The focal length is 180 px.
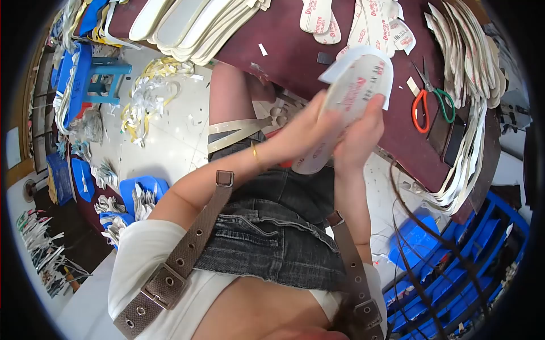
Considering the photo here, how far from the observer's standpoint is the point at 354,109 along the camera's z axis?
213 millimetres

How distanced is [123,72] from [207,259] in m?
1.69

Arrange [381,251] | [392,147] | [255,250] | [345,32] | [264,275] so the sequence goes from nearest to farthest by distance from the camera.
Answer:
[264,275]
[255,250]
[345,32]
[392,147]
[381,251]

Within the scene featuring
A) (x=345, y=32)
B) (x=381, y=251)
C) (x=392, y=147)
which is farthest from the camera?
(x=381, y=251)

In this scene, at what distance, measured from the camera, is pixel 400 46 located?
230 millimetres

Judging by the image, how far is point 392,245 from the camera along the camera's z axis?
118.0cm

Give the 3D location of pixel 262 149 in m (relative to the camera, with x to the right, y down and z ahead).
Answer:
(-0.013, -0.024, 0.254)

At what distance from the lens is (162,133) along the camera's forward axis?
107.2 cm

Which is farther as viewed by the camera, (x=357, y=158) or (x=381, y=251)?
(x=381, y=251)

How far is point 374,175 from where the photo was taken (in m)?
1.04

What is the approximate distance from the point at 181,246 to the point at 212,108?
37.6 centimetres

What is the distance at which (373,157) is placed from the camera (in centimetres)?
101.0

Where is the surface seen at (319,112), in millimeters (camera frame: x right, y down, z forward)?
(64, -72, 218)

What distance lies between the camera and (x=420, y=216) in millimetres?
1097

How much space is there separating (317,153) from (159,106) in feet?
3.94

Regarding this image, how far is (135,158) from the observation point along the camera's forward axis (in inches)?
45.30

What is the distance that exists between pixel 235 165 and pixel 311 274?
0.616 feet

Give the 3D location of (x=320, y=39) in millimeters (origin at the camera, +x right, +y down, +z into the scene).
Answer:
(97, -248, 264)

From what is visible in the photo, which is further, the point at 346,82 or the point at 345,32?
the point at 345,32

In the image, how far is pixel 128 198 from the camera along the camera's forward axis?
1136 mm

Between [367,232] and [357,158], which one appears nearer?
[357,158]

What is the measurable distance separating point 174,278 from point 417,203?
1.62 meters

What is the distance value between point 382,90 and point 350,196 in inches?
6.62
